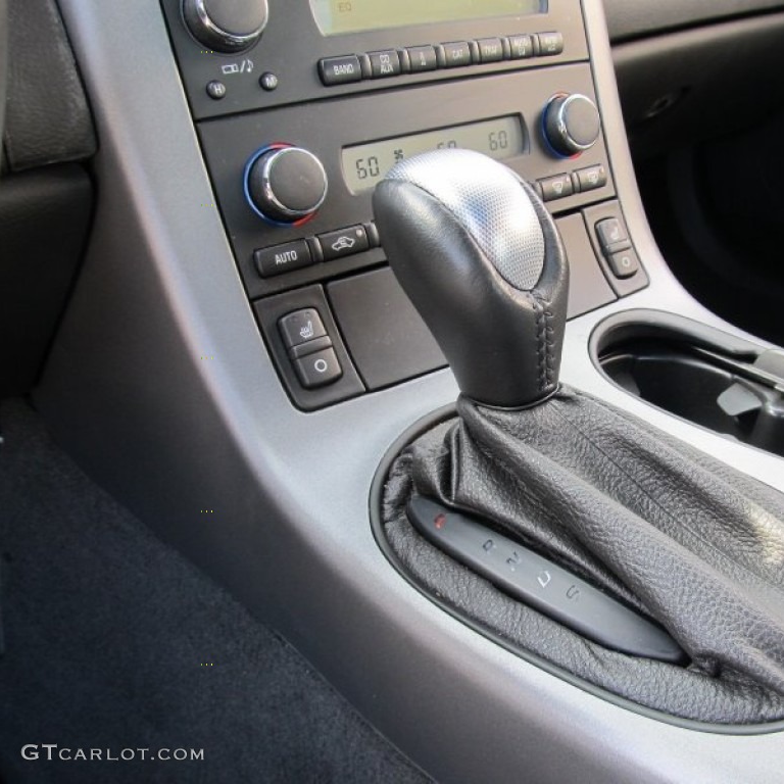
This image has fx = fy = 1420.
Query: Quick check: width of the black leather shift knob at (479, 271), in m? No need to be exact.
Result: 0.06 m
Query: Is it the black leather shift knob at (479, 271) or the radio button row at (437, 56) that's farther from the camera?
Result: the radio button row
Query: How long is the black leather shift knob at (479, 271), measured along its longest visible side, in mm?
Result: 97 mm
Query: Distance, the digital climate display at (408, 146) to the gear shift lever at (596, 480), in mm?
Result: 186 mm
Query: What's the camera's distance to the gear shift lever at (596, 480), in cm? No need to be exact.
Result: 53 cm
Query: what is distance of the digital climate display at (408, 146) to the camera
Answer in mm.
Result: 623 mm
